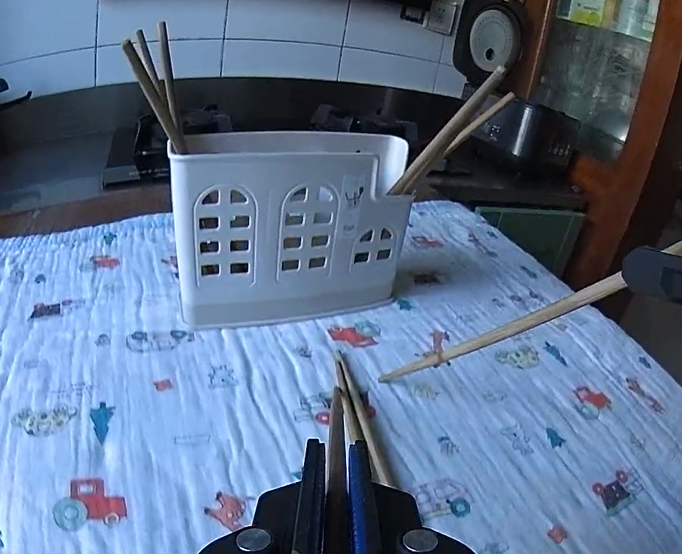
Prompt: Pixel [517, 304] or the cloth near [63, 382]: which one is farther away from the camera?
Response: pixel [517, 304]

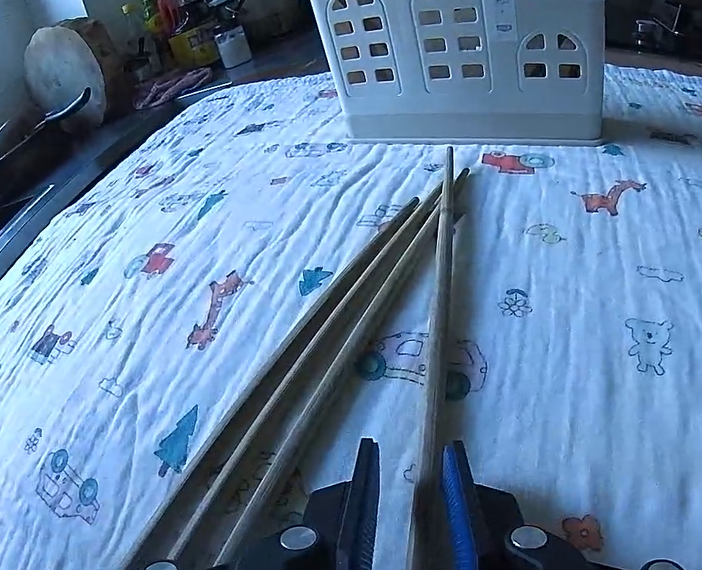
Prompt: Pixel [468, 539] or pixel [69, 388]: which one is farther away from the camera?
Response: pixel [69, 388]

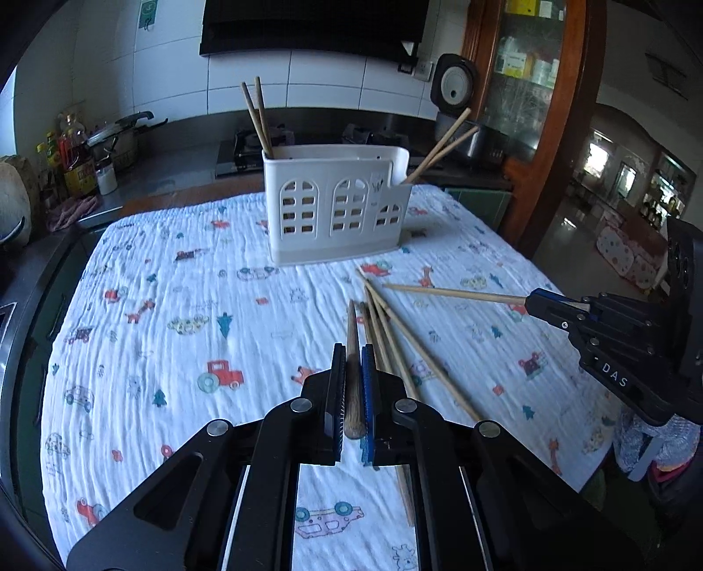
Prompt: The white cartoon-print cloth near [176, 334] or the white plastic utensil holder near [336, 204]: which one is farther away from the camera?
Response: white plastic utensil holder

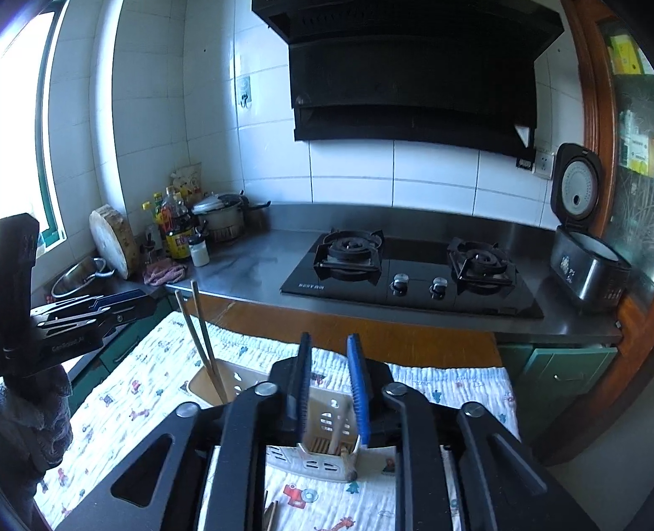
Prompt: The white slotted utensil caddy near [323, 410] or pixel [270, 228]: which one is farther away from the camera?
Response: pixel [270, 228]

